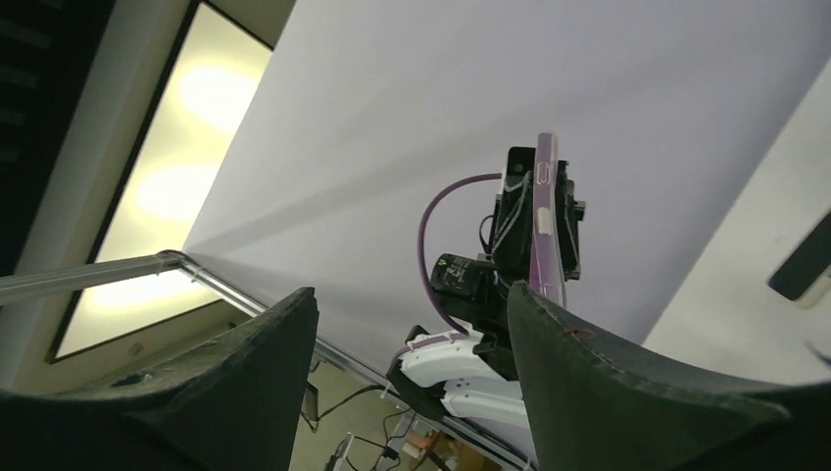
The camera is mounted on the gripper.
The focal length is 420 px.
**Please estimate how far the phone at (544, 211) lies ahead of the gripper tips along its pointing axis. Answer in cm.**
6.2 cm

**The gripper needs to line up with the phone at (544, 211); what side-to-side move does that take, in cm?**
right 6.5 cm

